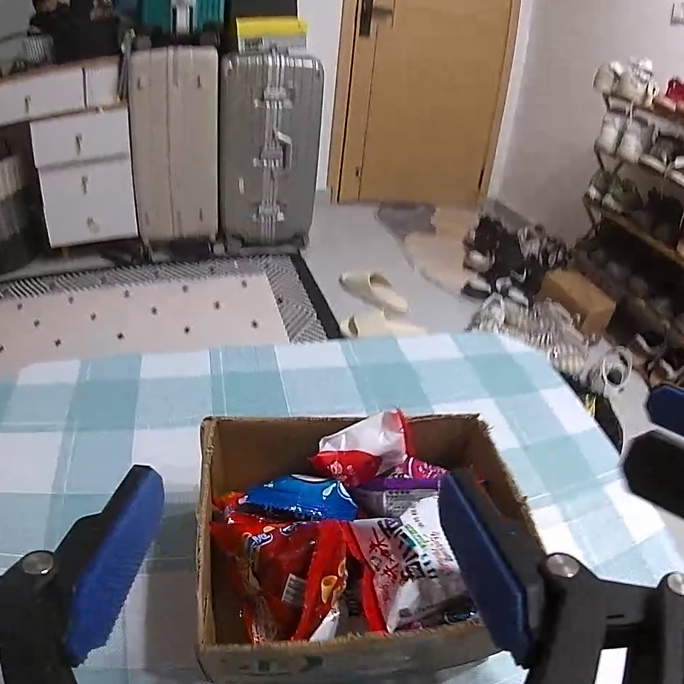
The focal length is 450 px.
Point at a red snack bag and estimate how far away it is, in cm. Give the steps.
Pixel: (372, 444)
Edge pixels: (319, 472), (409, 429)
Apparent size = √((409 − 319)² + (472 − 429)²) = 100 px
Physical size ≈ 6.3 cm
Depth = focal length × physical size / apparent size = 450 × 6.3 / 100 = 28.4 cm
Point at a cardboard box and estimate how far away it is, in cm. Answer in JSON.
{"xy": [562, 286], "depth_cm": 135.5}
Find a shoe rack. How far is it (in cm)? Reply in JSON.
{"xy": [671, 335], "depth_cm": 113.7}
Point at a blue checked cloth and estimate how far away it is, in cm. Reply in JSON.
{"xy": [44, 441], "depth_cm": 38.5}
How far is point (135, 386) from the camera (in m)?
0.46
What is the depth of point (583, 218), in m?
1.77
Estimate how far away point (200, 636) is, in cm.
17.8
